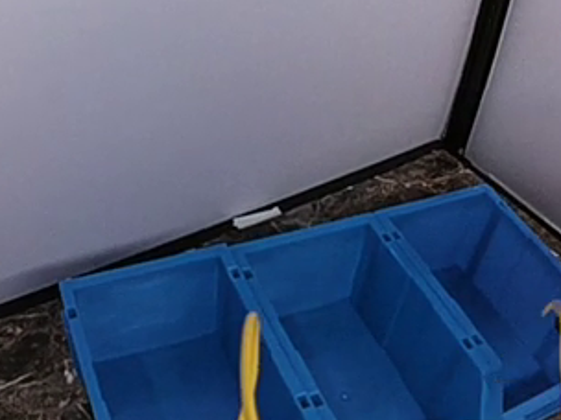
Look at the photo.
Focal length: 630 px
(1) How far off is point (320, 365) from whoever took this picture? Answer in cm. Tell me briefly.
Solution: Around 60.8 centimeters.
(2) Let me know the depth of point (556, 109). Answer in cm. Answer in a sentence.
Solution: It's roughly 82.0 centimeters from the lens.
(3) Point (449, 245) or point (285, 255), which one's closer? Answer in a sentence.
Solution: The nearer one is point (285, 255).
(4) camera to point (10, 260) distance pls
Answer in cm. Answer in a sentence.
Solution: I'd estimate 61.5 centimeters.
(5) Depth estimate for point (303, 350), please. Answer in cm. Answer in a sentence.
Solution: The depth is 62.0 centimeters.
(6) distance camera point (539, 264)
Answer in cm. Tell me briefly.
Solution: 61.1 centimeters.
